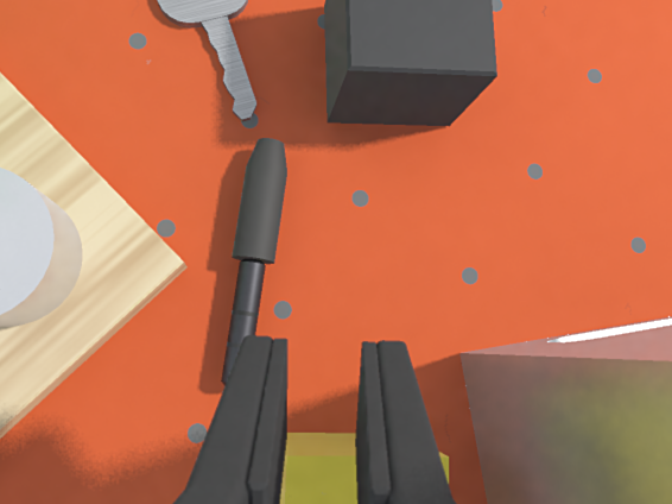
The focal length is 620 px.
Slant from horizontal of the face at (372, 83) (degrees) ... 90
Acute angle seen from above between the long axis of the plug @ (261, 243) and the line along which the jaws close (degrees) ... 85
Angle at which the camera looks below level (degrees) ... 78
